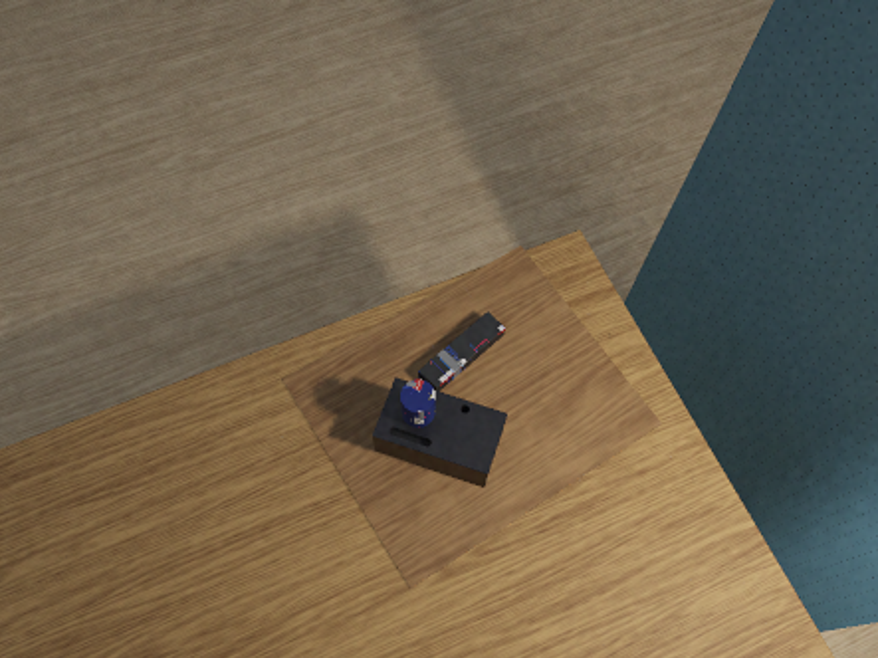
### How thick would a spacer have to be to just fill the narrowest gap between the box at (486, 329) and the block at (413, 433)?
1.8 cm

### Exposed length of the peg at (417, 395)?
5.6 cm

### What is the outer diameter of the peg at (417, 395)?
4.2 cm

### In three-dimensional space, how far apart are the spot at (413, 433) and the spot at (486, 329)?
19.3 cm

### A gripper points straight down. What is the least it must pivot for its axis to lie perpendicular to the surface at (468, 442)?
0 deg

